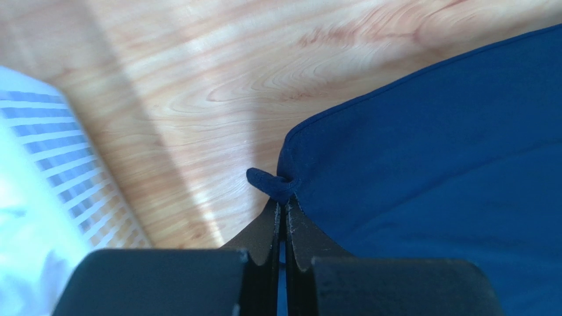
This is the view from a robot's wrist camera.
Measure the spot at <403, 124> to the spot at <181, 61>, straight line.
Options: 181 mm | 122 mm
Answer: 181 mm
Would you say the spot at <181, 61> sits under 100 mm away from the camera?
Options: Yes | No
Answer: No
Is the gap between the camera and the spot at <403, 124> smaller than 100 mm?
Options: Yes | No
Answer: No
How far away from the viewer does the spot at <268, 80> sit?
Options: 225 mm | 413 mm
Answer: 225 mm
